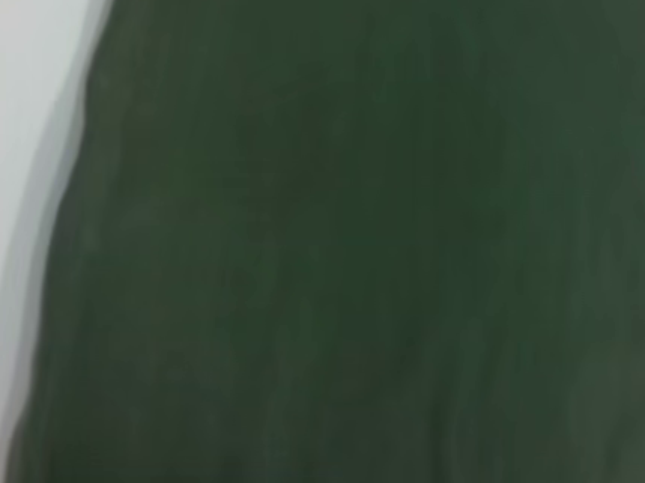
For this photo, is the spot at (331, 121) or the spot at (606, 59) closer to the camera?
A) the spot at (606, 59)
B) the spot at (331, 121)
B) the spot at (331, 121)
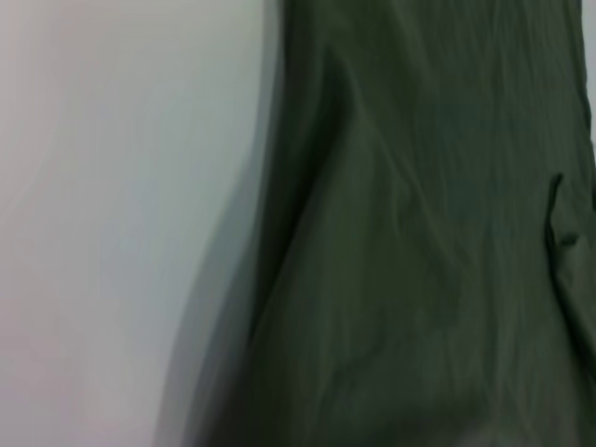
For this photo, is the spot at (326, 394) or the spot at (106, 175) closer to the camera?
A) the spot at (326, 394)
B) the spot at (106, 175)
B) the spot at (106, 175)
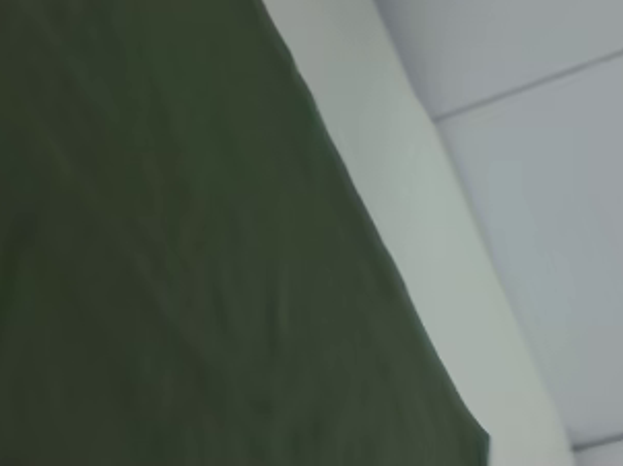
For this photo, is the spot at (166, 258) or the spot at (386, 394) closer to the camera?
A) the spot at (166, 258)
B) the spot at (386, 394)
A) the spot at (166, 258)
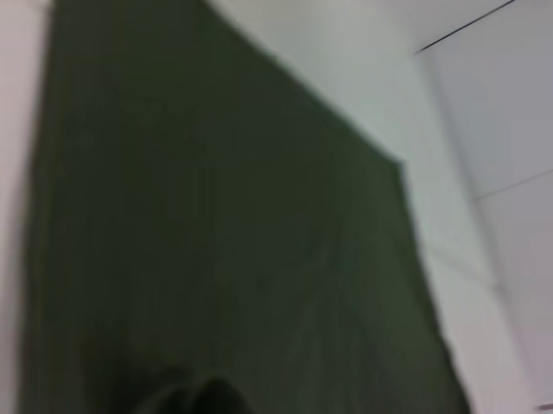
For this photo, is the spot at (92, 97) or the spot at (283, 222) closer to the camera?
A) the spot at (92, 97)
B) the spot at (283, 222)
A) the spot at (92, 97)
